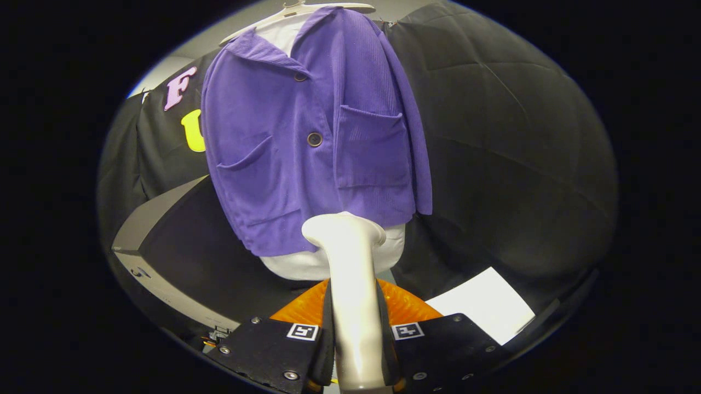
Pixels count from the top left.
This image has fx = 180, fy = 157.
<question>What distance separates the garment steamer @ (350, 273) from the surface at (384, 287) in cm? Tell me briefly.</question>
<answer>It comes to 3.0 centimeters.</answer>
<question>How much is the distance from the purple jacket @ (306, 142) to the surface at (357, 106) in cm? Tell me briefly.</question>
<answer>That's roughly 10.0 centimeters.</answer>
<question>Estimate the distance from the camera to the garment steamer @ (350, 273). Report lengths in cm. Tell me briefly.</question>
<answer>It's roughly 12.2 centimeters from the lens.</answer>
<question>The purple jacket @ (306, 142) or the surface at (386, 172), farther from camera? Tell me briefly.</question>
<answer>Looks like the surface at (386, 172).</answer>
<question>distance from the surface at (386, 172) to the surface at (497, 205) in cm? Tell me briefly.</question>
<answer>They're about 47.3 centimeters apart.</answer>
